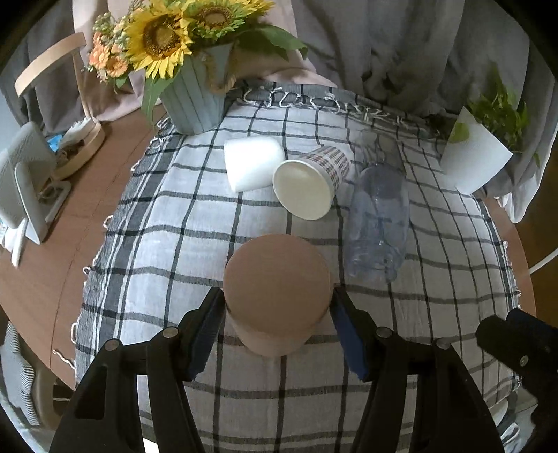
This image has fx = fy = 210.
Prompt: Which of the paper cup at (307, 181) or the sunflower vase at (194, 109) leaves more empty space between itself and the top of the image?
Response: the paper cup

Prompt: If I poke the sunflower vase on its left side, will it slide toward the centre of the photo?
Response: yes

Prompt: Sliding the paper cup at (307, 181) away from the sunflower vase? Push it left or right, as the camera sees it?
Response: right

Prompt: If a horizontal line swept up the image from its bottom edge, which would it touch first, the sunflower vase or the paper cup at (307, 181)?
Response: the paper cup

